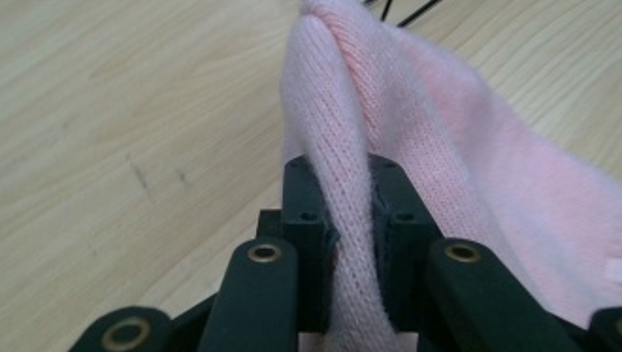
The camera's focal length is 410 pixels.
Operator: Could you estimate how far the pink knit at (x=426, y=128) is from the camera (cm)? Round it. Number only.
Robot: 13
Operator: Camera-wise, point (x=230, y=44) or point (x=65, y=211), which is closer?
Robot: point (x=65, y=211)
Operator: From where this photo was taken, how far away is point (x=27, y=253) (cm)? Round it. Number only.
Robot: 23
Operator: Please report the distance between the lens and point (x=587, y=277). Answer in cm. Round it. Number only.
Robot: 18
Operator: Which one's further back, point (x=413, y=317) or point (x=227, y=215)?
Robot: point (x=227, y=215)
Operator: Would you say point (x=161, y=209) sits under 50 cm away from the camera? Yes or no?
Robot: yes
